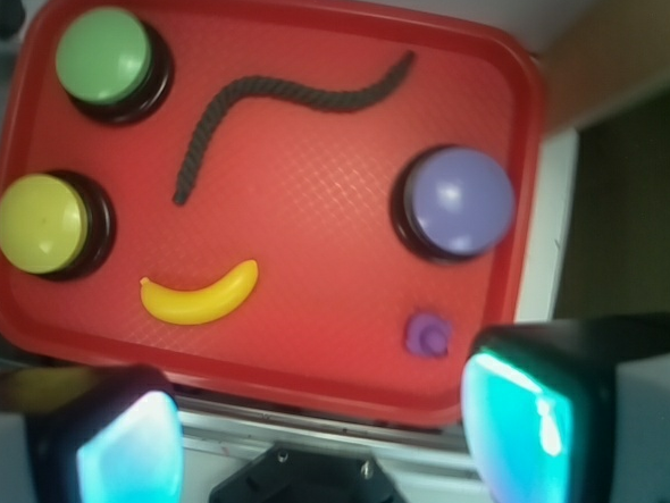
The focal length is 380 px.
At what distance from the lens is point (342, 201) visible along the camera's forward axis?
26.8cm

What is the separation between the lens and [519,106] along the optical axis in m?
0.271

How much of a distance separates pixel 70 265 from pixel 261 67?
7.54 inches

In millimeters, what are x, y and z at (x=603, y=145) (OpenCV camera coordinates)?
(195, -77, 265)

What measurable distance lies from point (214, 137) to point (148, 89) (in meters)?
0.054

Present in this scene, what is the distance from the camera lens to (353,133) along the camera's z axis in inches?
10.64

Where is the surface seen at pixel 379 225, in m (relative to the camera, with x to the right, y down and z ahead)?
(0.032, -0.019, 0.268)

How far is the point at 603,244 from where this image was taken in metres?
0.261

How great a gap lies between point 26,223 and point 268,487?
0.233 m

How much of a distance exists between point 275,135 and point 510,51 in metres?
0.181

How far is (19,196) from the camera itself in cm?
22.3

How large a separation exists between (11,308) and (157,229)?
0.124 m

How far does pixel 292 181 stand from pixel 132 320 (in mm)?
153

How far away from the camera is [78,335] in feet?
0.840

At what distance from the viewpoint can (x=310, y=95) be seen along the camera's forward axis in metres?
0.265

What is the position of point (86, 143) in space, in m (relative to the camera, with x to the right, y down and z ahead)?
(-0.183, -0.080, 0.261)

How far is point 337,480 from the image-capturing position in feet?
0.786

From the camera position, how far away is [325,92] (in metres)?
0.266
